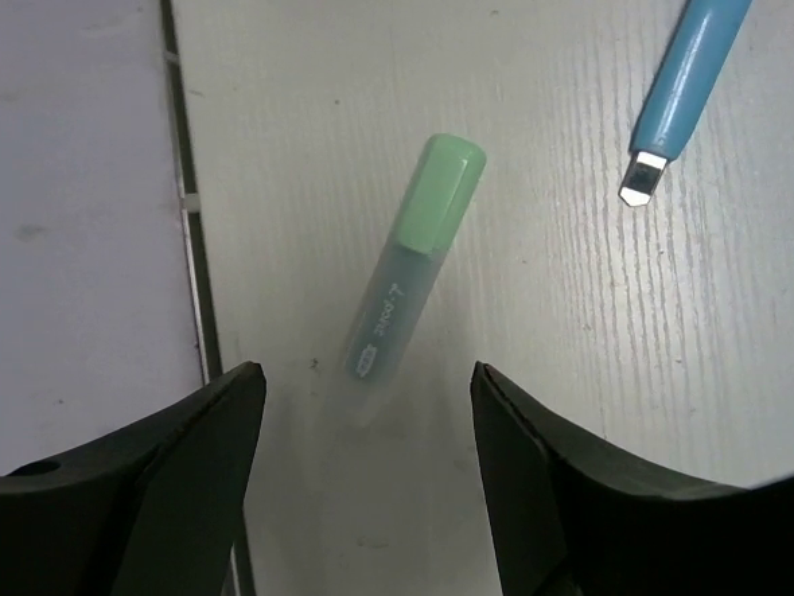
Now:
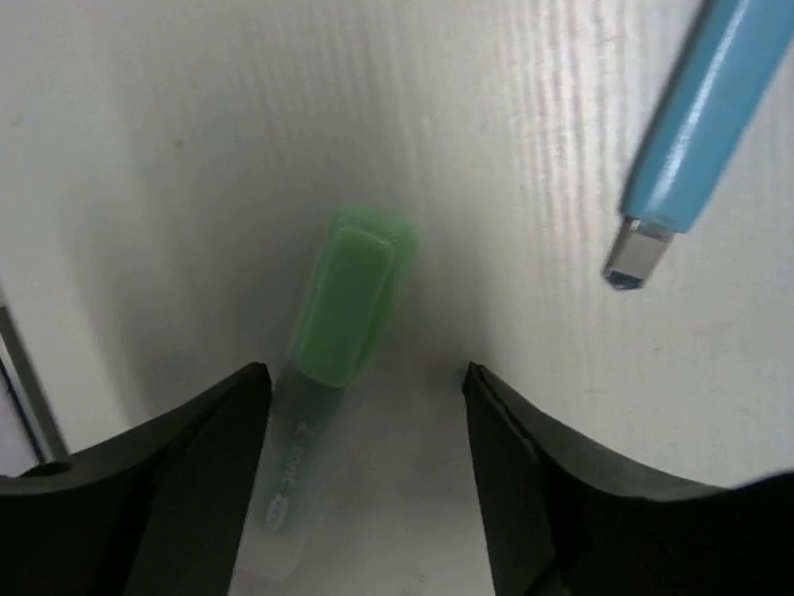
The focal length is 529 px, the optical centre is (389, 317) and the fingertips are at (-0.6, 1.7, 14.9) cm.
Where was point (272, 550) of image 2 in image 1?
[358, 399]
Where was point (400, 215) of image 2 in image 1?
[476, 148]
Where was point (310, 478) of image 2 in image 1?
[396, 331]
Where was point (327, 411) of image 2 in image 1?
[415, 275]
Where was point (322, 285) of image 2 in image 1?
[419, 184]
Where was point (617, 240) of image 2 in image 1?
[627, 169]
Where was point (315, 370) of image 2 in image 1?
[409, 240]
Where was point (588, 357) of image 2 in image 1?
[609, 255]
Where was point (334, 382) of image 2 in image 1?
[423, 249]
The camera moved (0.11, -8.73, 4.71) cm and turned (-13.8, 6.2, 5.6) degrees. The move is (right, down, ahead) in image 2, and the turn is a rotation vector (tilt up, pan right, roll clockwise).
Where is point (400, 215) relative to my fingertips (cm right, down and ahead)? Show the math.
In image 1: (476, 148)
Lens distortion: small
With the camera's turn undone = (476, 148) rotated by (13.8, -6.2, -5.6) degrees = (399, -10)
Shift in y = -10 − 215 = -225 px
Pixels from centre = -10 − 317 = -327 px
Depth = (focal length × move down − pixels from centre × move ahead) / shift = (529 × (-8.73) − (-327) × 4.71) / (-225) = (-4618.17 − (-1540.17)) / (-225) = -3078 / (-225) = 13.7 cm
Right of the camera = (x − centre x) × depth / focal length = (400 − 389) × 13.7 / 529 = 0.3 cm
Down from the camera = (y − centre y) × depth / focal length = (215 − 317) × 13.7 / 529 = -2.6 cm
Offset = (right, down, depth) − fingertips = (0.3, -2.6, 13.7) − (-0.6, 1.7, 14.9) = (0.9, -4.3, -1.2) cm
Would the fingertips close on that exact spot? no
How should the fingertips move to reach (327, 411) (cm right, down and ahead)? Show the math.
In image 1: (415, 275)
Lens distortion: small
With the camera's turn undone = (415, 275) rotated by (13.8, -6.2, -5.6) degrees = (346, 142)
Shift in y = 142 − 411 = -269 px
Pixels from centre = 142 − 317 = -175 px
Depth = (focal length × move down − pixels from centre × move ahead) / shift = (529 × (-8.73) − (-175) × 4.71) / (-269) = (-4618.17 − (-824.25)) / (-269) = -3793.92 / (-269) = 14.1 cm
Right of the camera = (x − centre x) × depth / focal length = (327 − 389) × 14.1 / 529 = -1.7 cm
Down from the camera = (y − centre y) × depth / focal length = (411 − 317) × 14.1 / 529 = 2.5 cm
Offset = (right, down, depth) − fingertips = (-1.7, 2.5, 14.1) − (-0.6, 1.7, 14.9) = (-1.1, 0.8, -0.8) cm
Would the fingertips close on that exact spot? yes
